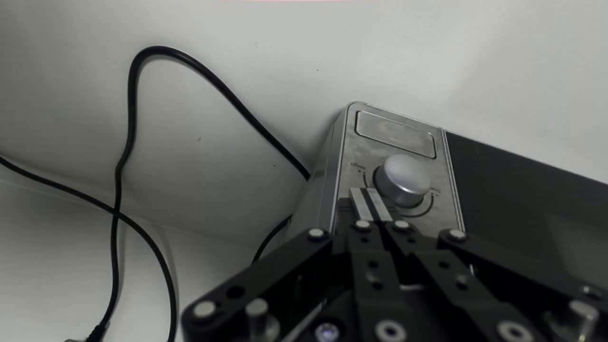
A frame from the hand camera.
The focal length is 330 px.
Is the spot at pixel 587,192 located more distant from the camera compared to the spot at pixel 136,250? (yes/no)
No.
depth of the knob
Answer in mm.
188mm.
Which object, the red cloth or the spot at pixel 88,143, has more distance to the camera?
Not found.
